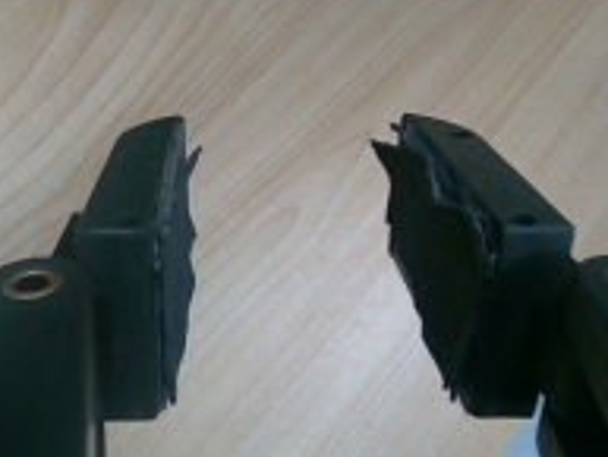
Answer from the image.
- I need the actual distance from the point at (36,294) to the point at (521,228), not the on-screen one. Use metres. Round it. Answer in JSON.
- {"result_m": 0.05}
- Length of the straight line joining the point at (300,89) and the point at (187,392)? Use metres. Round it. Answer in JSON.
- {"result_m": 0.13}
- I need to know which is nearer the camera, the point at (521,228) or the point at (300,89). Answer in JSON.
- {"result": "point at (521,228)"}
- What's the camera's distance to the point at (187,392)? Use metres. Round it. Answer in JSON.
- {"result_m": 0.24}
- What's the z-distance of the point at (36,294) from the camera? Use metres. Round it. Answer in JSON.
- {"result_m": 0.07}
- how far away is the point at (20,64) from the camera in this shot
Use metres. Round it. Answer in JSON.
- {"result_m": 0.24}
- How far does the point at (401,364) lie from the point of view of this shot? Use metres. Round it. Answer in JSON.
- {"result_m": 0.27}
